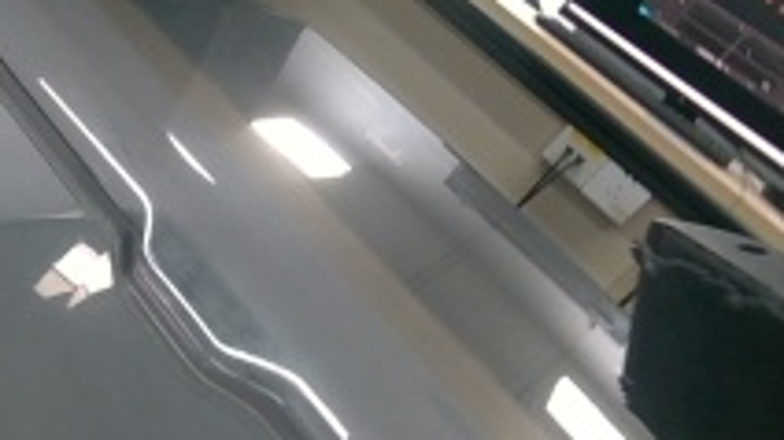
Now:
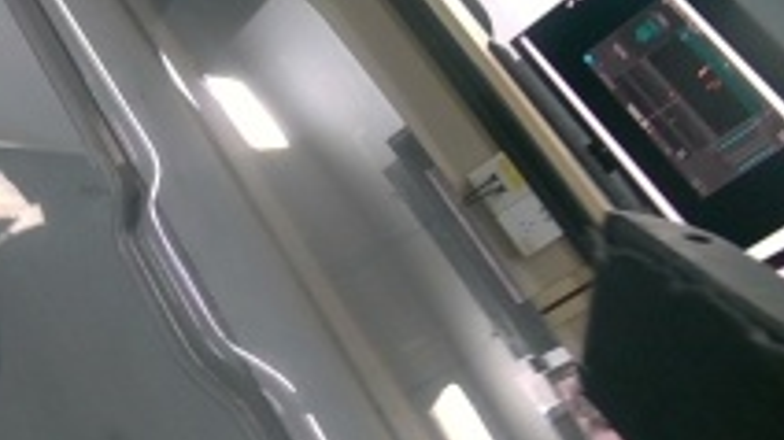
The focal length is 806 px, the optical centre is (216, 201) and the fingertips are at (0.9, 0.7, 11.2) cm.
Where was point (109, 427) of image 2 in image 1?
out of view
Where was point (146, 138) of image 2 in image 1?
[139, 191]
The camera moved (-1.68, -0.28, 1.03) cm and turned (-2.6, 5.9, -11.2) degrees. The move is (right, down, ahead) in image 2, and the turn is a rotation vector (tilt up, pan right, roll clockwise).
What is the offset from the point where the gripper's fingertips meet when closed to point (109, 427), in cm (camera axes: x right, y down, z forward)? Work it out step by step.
Same point in image 1: out of view, so can't triangulate
Depth by eye ≈ 13.6 cm
Right of the camera = (x − centre x) × depth / focal length = (109 − 216) × 13.6 / 806 = -1.8 cm
Down from the camera = (y − centre y) × depth / focal length = (427 − 201) × 13.6 / 806 = 3.8 cm
Offset = (right, down, depth) − fingertips = (-1.8, 3.8, 13.6) − (0.9, 0.7, 11.2) = (-2.7, 3.1, 2.4) cm
If I closed now, would that point be between the fingertips? no
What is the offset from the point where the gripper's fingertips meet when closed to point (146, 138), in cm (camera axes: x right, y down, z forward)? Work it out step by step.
Same point in image 1: (139, 191)
Lens distortion: small
Without the rotation = (139, 191) rotated by (2.6, -5.9, 11.2) degrees = (61, 131)
Parallax in x = 61 − 146 = -85 px
Pixels from centre = 61 − 216 = -155 px
Depth = (focal length × move right − pixels from centre × move ahead) / parallax = (806 × (-1.68) − (-155) × 1.03) / (-85) = (-1354.08 − (-159.65)) / (-85) = -1194.43 / (-85) = 14.1 cm
Right of the camera = (x − centre x) × depth / focal length = (146 − 216) × 14.1 / 806 = -1.2 cm
Down from the camera = (y − centre y) × depth / focal length = (138 − 201) × 14.1 / 806 = -1.1 cm
Offset = (right, down, depth) − fingertips = (-1.2, -1.1, 14.1) − (0.9, 0.7, 11.2) = (-2.1, -1.8, 2.9) cm
If I closed now, would that point be between the fingertips? no
